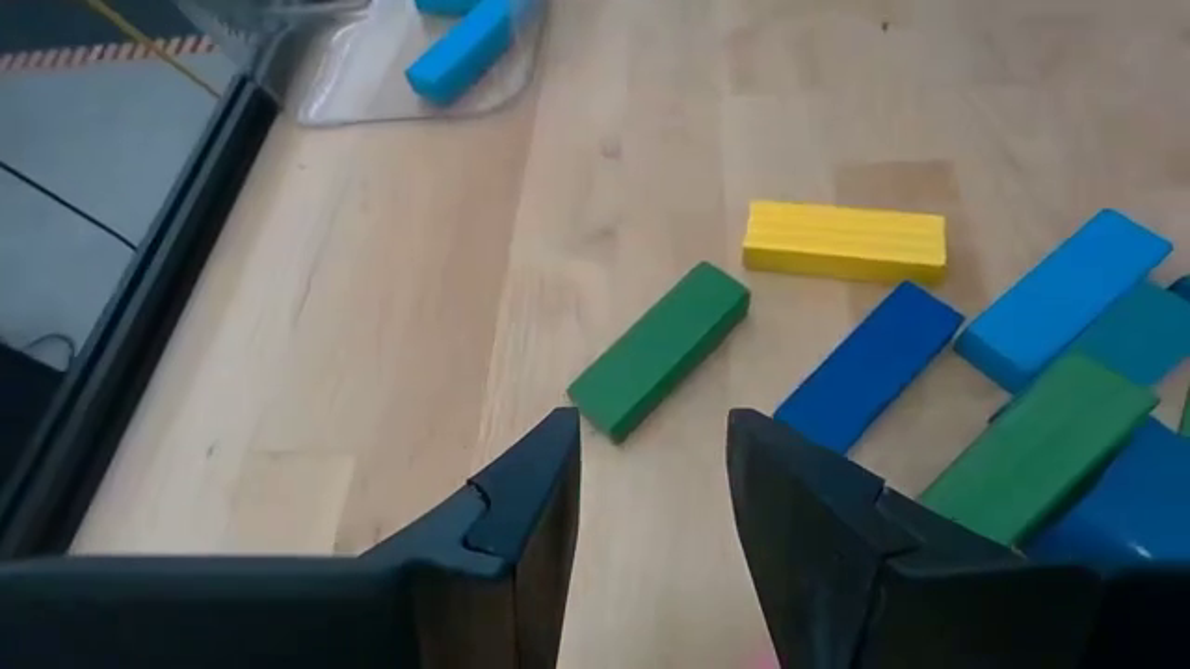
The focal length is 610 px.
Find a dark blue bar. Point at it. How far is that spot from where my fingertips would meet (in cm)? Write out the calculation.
Where the fingertips would meet: at (655, 445), depth ≈ 11.0 cm
Dark blue bar: at (869, 365), depth ≈ 20.3 cm
Ahead = object depth - fingertip depth = 20.3 - 11.0 = 9.3 cm
Right of the fingertips ≈ 8.1 cm
Down from the fingertips ≈ -1.1 cm
Straight-line distance = √(ahead² + right² + down²) = √(9.3² + 8.1² + (-1.1)²) = 12.4 cm
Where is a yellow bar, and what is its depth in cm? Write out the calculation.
Location: (846, 238)
Edges: (743, 234), (947, 252)
Span in the image = √((947 - 743)² + (252 - 234)²) = 205 px
Real span ≈ 7.3 cm
Distance from the camera = focal length × real span / span in the image = 610 × 7.3 / 205 = 21.7 cm
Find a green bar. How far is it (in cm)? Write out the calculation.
Location: (661, 348)
Edges: (589, 419), (733, 278)
Span in the image = √((733 - 589)² + (419 - 278)²) = 202 px
Real span ≈ 7.6 cm
Distance from the camera = focal length × real span / span in the image = 610 × 7.6 / 202 = 23.0 cm
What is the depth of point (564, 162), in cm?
28.9
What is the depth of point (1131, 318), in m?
0.194
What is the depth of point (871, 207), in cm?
24.7
